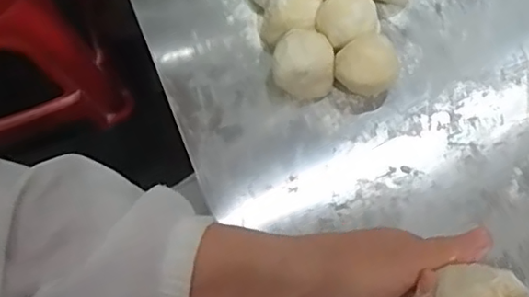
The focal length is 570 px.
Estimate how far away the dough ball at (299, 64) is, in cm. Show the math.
Opposite edges: (303, 28), (303, 100)
Real span: about 6.3 cm
Span in pixels = 100 - 28 = 72 px
Depth = focal length * real span / span in pixels = 570 * 6.3 / 72 = 49.9 cm
